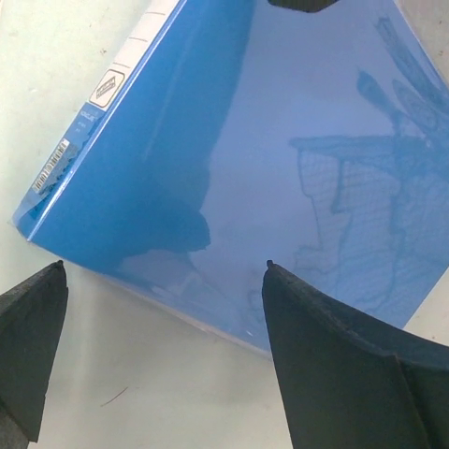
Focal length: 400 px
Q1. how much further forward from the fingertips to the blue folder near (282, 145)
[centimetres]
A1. 5.2 cm.

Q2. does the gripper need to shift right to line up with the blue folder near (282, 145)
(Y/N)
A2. Y.

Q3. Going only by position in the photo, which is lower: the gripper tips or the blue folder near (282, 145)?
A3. The gripper tips.

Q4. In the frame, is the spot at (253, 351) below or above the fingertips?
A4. Below.

